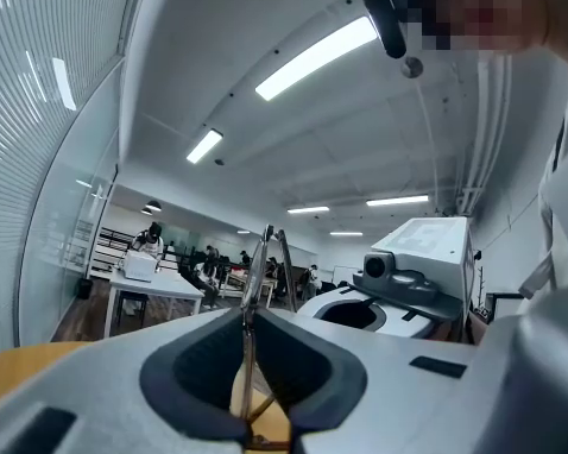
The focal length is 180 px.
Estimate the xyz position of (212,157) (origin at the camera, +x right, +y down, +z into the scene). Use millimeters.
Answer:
(-1854, -1865, 4266)

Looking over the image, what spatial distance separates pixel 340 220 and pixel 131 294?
6.41m

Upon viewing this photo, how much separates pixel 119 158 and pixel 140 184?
1.20 m

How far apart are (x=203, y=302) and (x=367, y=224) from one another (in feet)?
18.99

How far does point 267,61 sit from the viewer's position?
73.33 inches

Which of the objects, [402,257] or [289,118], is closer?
[402,257]

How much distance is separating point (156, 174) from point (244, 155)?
7.222 ft

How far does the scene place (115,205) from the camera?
430.9 cm

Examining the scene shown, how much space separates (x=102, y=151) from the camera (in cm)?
120.2

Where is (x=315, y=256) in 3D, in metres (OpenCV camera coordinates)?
(1.157, 1.057, 6.587)

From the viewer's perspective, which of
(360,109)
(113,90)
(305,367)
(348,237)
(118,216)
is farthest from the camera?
(348,237)

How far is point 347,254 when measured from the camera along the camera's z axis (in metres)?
6.47

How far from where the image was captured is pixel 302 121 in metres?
2.92

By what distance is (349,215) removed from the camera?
6302 millimetres

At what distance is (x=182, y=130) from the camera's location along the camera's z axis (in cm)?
314.1

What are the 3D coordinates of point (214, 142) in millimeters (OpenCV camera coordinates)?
(-1009, -1295, 2385)

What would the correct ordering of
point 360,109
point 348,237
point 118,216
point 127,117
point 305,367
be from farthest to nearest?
1. point 348,237
2. point 118,216
3. point 360,109
4. point 127,117
5. point 305,367

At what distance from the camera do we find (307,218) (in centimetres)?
655.4

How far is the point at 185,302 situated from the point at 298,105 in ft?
14.68

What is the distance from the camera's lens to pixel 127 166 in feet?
9.60

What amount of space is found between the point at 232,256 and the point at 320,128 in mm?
4359

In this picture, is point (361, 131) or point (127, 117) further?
point (361, 131)

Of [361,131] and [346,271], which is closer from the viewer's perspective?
[361,131]
